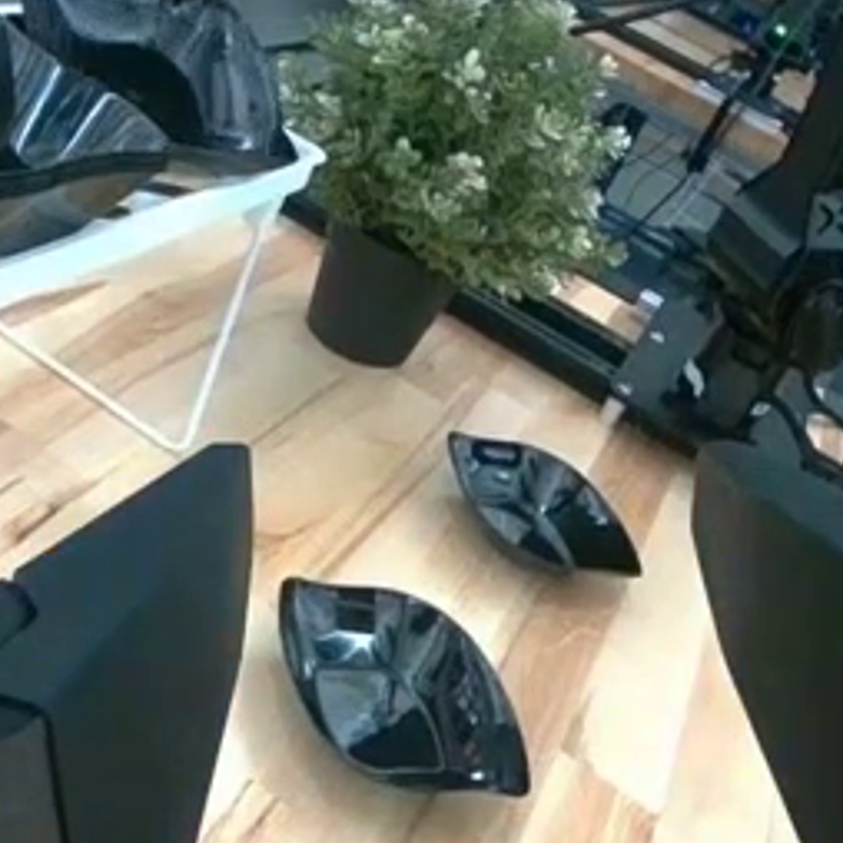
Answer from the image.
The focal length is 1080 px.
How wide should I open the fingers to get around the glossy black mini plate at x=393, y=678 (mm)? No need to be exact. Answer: 83 millimetres
